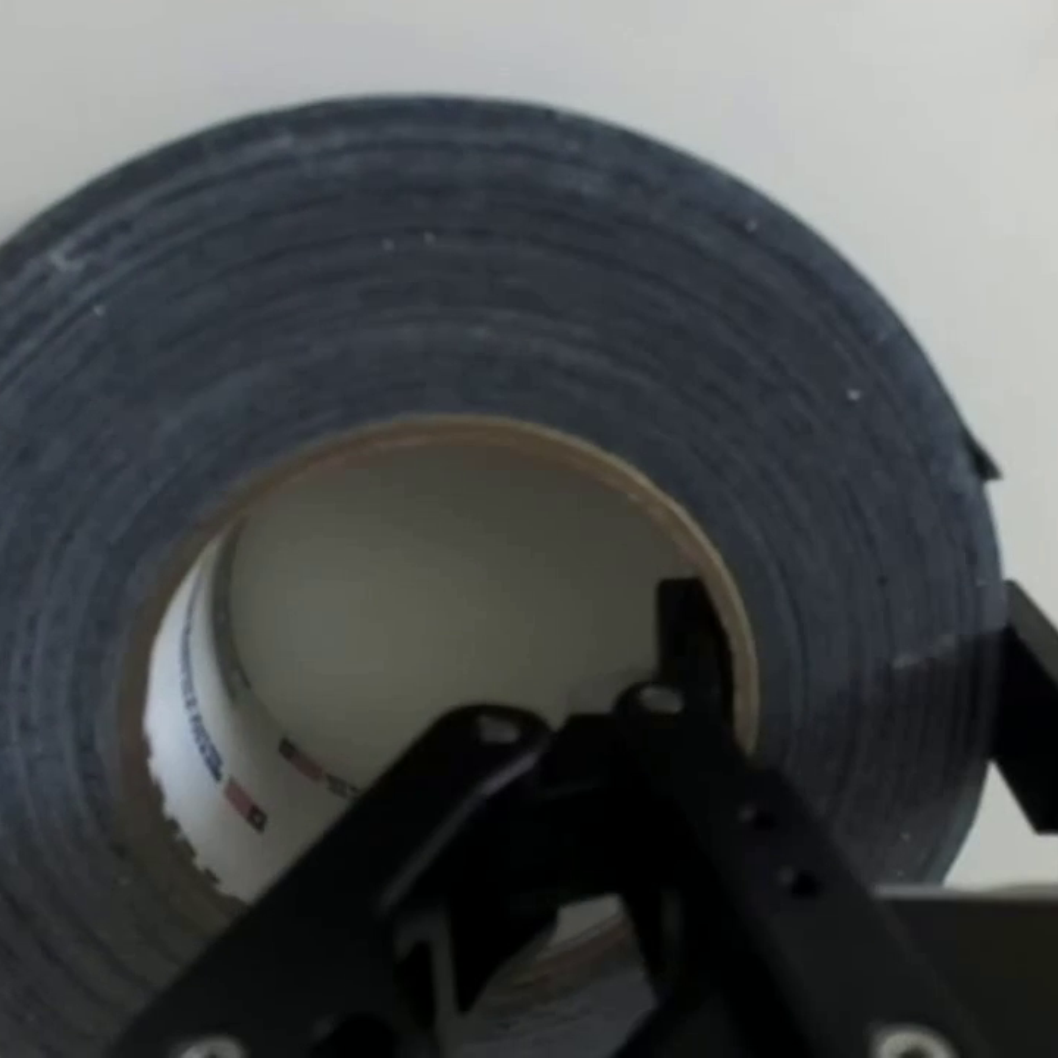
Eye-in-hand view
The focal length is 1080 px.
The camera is 18 cm above the table.
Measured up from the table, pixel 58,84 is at 0 cm.
